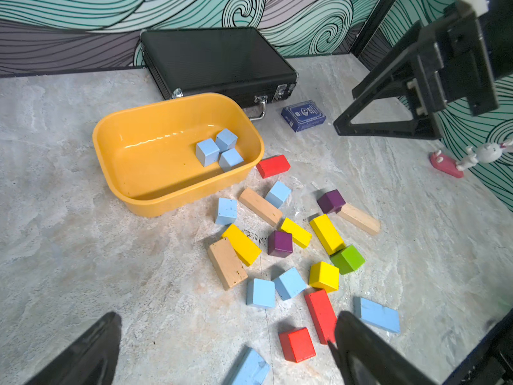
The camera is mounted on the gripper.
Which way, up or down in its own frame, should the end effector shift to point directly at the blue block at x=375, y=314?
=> Move the gripper down.
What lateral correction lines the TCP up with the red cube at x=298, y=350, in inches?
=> It's 3.4 in right.
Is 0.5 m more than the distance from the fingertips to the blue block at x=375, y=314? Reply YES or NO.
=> YES
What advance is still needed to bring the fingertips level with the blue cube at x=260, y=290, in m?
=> About 0.138 m, forward only.
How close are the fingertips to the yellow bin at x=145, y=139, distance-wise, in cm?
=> approx 35.7 cm
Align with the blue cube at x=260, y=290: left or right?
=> Confirmed: right.
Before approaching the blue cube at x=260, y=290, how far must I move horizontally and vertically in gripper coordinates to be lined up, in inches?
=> Move the gripper 1.7 in right and 5.7 in down.
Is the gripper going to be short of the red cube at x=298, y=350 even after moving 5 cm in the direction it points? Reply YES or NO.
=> YES
